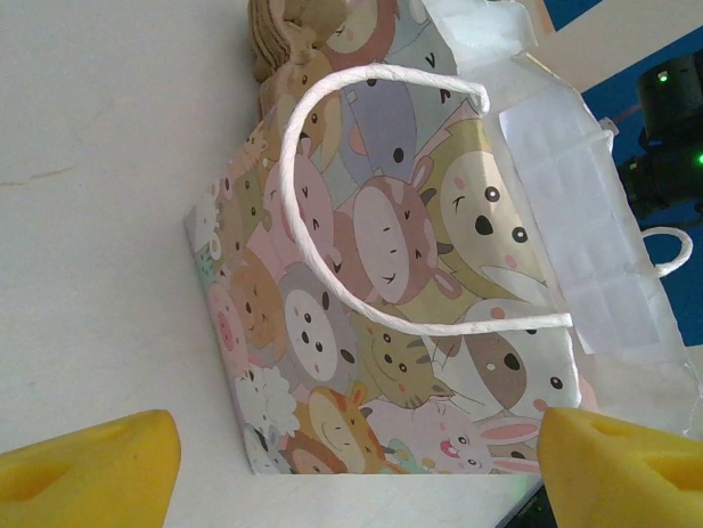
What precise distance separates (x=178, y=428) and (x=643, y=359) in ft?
0.976

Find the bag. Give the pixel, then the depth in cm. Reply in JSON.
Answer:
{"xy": [407, 289], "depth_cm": 18.7}

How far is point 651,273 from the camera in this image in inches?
9.25

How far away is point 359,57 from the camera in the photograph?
19.1 cm

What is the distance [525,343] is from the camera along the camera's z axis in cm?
15.5

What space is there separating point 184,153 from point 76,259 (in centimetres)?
12.6

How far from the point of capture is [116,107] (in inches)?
13.86

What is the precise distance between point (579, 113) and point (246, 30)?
363mm

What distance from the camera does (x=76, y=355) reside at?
0.942 ft

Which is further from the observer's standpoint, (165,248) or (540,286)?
(165,248)

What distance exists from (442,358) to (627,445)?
0.111 metres

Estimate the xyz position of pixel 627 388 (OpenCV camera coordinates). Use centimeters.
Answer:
(15.4, 7.0, 24.9)

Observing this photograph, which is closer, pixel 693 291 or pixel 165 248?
pixel 165 248

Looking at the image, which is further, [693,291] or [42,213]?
[693,291]

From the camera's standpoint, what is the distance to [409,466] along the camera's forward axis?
0.717ft

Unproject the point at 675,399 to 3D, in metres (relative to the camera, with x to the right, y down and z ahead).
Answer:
(0.169, 0.071, 0.232)

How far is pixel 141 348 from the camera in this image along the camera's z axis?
313mm

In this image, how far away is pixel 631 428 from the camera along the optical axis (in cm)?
7.8
